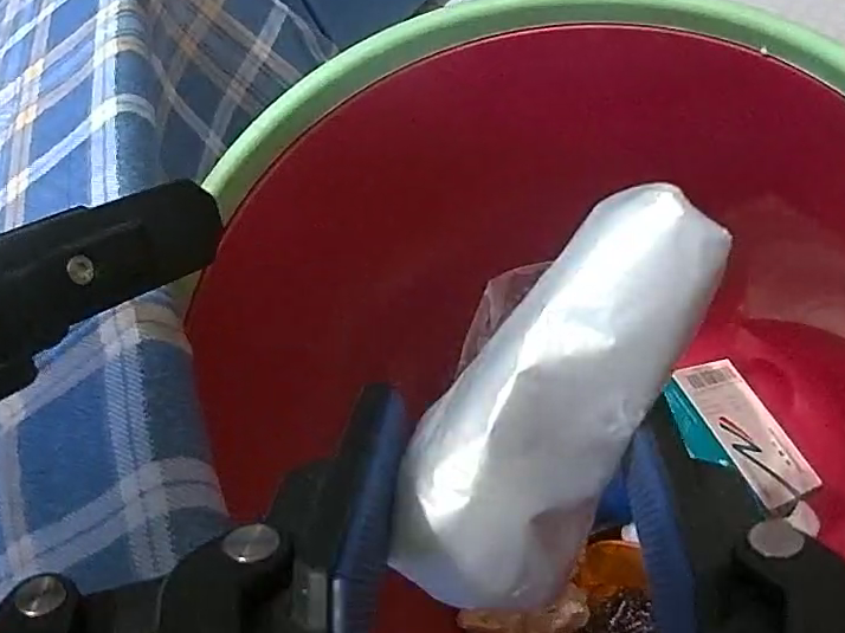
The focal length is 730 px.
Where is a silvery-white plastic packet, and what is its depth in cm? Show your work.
Position in the image: (509, 463)
Endpoints: (478, 353), (632, 432)
Size in pixels = √((632 − 478)² + (432 − 353)²) = 173 px
True size ≈ 2.5 cm
Depth = focal length × true size ÷ size in pixels = 730 × 2.5 ÷ 173 = 10.5 cm
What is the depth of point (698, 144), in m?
0.244
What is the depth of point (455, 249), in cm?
29.5
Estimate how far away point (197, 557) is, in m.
0.072
